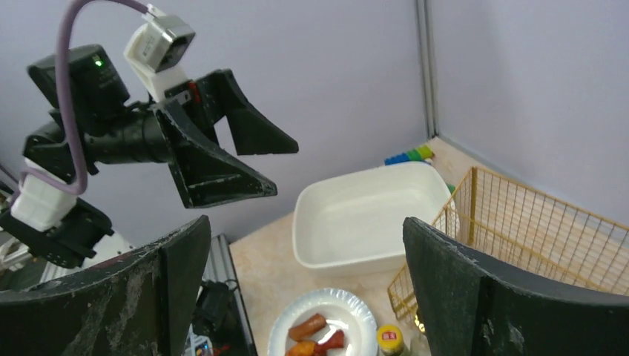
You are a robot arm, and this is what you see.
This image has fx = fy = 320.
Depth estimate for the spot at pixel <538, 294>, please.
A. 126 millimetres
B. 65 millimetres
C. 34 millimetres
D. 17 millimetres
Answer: B. 65 millimetres
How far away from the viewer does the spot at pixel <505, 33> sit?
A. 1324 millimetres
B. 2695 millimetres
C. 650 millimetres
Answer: C. 650 millimetres
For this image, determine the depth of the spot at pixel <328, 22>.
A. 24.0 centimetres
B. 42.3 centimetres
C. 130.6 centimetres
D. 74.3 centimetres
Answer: D. 74.3 centimetres
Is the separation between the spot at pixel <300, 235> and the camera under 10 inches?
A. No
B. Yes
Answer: A. No
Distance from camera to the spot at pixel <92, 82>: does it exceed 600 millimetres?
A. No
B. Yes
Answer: A. No
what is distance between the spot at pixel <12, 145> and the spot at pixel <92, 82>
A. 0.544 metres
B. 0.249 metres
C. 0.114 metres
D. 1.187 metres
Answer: A. 0.544 metres
